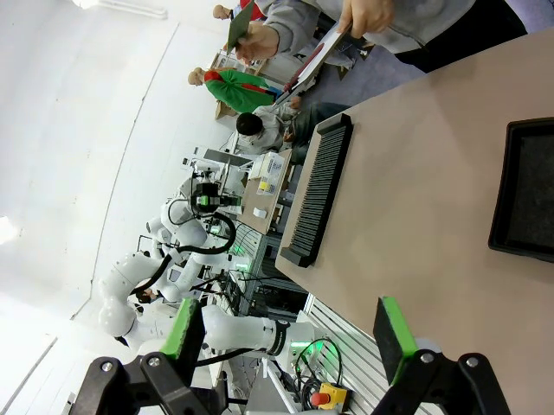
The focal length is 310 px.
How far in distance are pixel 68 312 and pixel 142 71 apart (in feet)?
13.714

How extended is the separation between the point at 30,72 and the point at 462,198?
248.08 inches

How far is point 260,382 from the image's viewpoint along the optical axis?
3.953 feet

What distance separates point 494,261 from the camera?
1.199 ft

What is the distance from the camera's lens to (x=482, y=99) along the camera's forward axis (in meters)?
0.447

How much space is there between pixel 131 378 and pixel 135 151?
539.3 centimetres

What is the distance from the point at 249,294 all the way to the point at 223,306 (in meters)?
0.456

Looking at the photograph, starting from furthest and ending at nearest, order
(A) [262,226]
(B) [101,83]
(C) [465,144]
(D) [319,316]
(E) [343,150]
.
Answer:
1. (B) [101,83]
2. (A) [262,226]
3. (D) [319,316]
4. (E) [343,150]
5. (C) [465,144]

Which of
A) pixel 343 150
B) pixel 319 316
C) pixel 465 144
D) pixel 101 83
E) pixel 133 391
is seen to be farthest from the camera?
pixel 101 83

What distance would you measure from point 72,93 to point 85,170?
4.573ft

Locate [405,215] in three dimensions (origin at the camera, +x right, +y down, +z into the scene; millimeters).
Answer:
(256, 1, 592)

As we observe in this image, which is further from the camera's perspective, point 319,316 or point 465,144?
point 319,316

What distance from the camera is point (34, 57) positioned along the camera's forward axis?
3.821 meters

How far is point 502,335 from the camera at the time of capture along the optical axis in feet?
1.030

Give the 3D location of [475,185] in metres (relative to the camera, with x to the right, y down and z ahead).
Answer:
(0.321, -0.048, 0.435)

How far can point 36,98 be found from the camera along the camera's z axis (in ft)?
13.055

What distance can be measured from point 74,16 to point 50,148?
99.49 inches

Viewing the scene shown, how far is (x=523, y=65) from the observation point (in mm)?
358

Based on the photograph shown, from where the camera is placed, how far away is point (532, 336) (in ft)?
0.882

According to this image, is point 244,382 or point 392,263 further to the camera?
point 244,382

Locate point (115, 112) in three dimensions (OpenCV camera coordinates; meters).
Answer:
(-2.753, -1.735, 4.604)

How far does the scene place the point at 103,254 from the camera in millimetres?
4788

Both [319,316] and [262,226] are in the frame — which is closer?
[319,316]
